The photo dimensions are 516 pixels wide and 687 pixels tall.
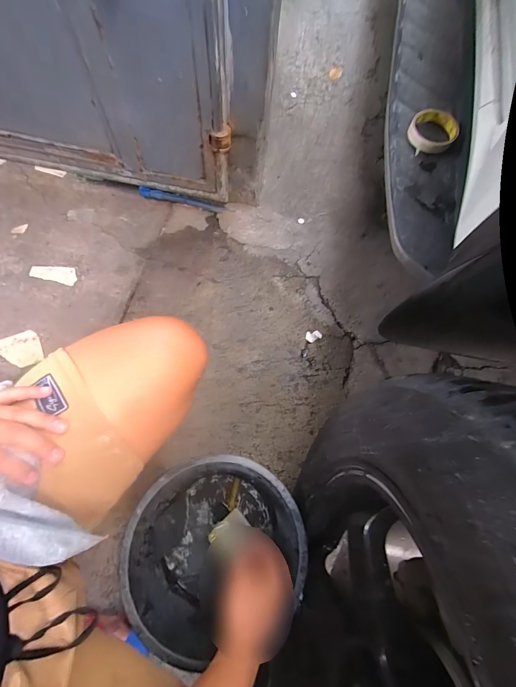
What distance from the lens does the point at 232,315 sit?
883 millimetres

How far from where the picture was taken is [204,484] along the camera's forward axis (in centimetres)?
67.6

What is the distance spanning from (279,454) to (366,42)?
1.532 m

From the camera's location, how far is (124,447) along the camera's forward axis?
409 mm

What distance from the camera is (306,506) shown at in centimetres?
54.2

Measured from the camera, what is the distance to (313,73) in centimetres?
117.0

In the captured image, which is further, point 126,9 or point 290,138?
point 290,138

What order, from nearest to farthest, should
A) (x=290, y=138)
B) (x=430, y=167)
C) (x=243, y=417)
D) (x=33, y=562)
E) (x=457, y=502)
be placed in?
(x=457, y=502) < (x=33, y=562) < (x=430, y=167) < (x=243, y=417) < (x=290, y=138)

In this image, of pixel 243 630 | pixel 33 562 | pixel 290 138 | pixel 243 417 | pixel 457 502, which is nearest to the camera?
pixel 457 502

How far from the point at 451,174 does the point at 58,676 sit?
875 mm

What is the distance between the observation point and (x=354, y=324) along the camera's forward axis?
89.1cm

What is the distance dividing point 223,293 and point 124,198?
0.474 meters

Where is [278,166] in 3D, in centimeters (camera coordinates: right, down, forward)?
(6.7, -57.3, 104.5)

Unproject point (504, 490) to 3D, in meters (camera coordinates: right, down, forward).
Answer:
(0.135, 0.081, 0.177)

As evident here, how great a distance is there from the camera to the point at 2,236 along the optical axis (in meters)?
0.952

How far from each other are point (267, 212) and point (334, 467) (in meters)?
0.805

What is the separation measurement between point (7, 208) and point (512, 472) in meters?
1.300

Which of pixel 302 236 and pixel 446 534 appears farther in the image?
pixel 302 236

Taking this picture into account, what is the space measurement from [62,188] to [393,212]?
3.346 feet

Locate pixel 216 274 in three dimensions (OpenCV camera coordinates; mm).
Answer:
(-120, -197, 927)

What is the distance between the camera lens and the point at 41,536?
1.072 feet

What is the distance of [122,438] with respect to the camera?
404 mm

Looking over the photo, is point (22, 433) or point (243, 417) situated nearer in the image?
point (22, 433)
